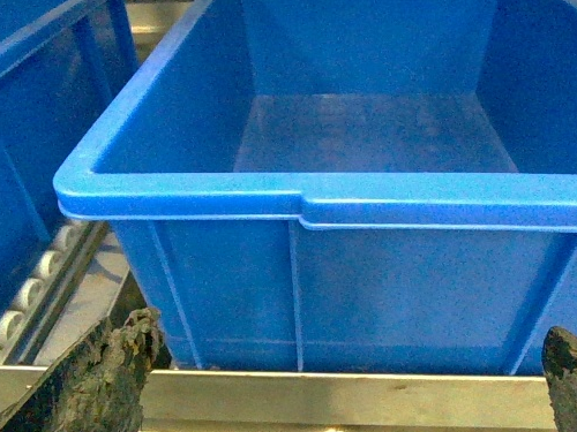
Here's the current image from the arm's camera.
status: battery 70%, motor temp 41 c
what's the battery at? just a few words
70%
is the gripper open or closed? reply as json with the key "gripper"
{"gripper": "open"}
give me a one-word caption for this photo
bin
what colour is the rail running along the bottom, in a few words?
dull beige, kind of metallic
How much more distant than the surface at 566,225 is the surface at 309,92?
~47.9 cm
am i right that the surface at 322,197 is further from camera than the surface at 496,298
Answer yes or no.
no
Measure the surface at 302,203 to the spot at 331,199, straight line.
~1.2 cm
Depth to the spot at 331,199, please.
~18.5 cm
